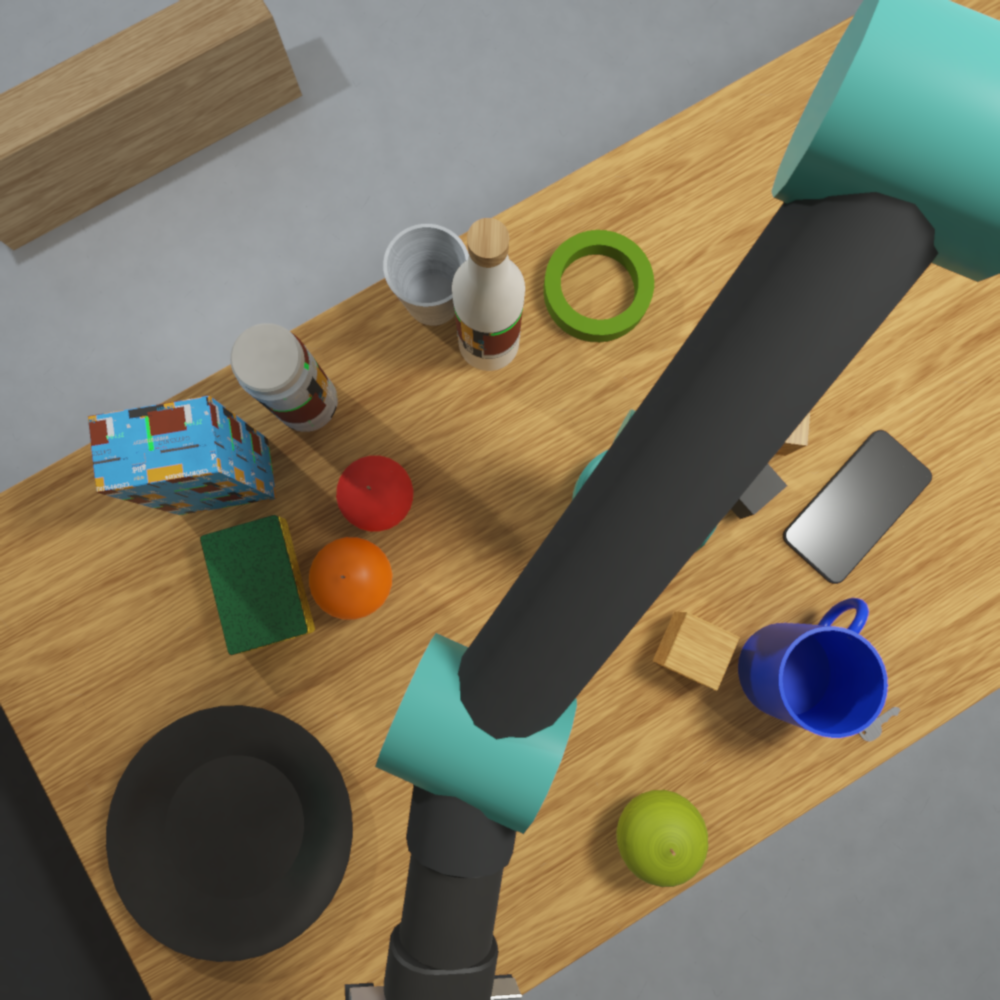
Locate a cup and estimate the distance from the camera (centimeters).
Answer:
(425,271), 79.6 centimeters

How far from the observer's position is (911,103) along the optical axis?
0.277 metres

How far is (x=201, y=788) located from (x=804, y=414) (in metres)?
0.642

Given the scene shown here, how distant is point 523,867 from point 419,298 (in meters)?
0.550

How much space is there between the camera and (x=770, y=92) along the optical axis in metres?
0.836

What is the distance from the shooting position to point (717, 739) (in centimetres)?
75.5

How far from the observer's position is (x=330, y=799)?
0.731m

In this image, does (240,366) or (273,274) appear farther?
(273,274)

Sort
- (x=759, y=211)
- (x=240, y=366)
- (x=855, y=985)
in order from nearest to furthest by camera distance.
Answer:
1. (x=240, y=366)
2. (x=759, y=211)
3. (x=855, y=985)

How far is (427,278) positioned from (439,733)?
1.690ft

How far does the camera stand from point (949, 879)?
5.338ft

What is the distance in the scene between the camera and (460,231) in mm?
1784

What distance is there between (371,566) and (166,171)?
1.481m

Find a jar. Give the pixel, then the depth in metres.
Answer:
(283, 377), 0.640 metres

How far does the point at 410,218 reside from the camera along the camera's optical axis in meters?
1.786

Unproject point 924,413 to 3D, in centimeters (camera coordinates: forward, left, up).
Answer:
(79.6, -41.9, 8.5)

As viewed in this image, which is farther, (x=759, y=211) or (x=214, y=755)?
(x=759, y=211)

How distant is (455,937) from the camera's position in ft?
1.466

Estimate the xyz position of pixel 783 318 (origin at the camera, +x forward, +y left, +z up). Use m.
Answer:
(0.319, -0.112, 0.072)
